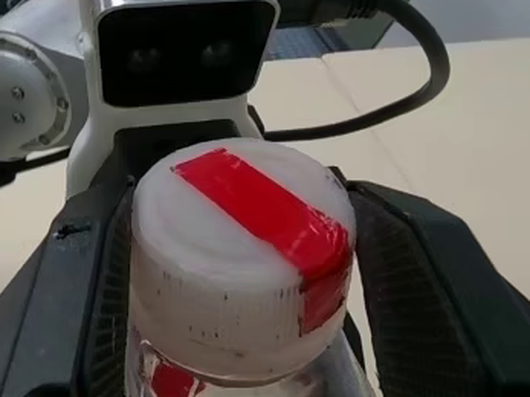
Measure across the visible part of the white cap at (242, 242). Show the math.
Physical span ≈ 4.1 cm
Opposite edges: (238, 379), (246, 139)
Span in pixels = √((246 - 238)² + (379 - 139)²) = 240 px
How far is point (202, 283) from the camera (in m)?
0.08
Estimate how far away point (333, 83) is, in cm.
67.4
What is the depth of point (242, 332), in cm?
8.5
